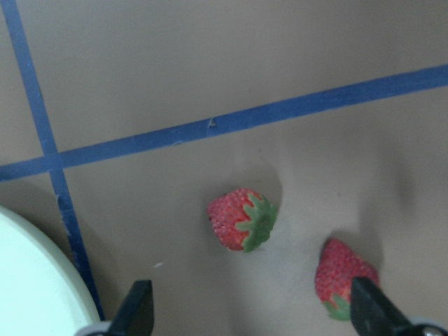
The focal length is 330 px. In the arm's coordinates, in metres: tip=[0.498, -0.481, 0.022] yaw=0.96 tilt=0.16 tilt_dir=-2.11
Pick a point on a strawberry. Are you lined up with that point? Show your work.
Strawberry: at (241, 216)
Where the gripper would land: (254, 264)
Error right in the picture ≈ -0.004 m
Error up in the picture ≈ 0.034 m
Picture right, in the arm's axes = (cos(yaw), sin(yaw)) = (cos(0.96), sin(0.96)) = (0.574, 0.819)
Picture up, in the arm's axes = (-sin(yaw), cos(yaw)) = (-0.819, 0.574)
Move = error right · picture right + error up · picture up = -0.004 · (0.574, 0.819) + 0.034 · (-0.819, 0.574) = (-0.030, 0.016) m
Target = tip + move = (0.498, -0.481) + (-0.030, 0.016) = (0.468, -0.465) m
Length of the move = √((-0.030)² + 0.016²) = 0.034 m
Lined up (within 0.02 m)? 0.034 ≥ 0.02, so no
